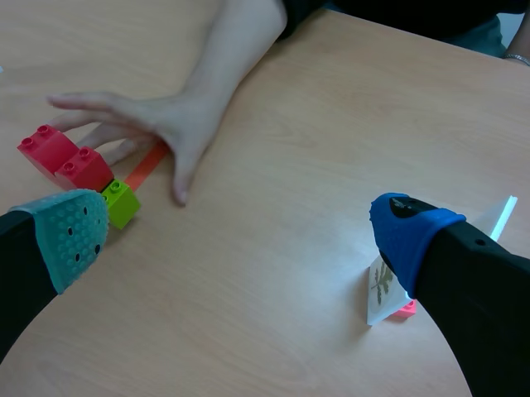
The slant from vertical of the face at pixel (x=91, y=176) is 4°.
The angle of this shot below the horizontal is 60°.
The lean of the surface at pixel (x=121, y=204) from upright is 1°.
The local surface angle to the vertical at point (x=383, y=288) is 1°.
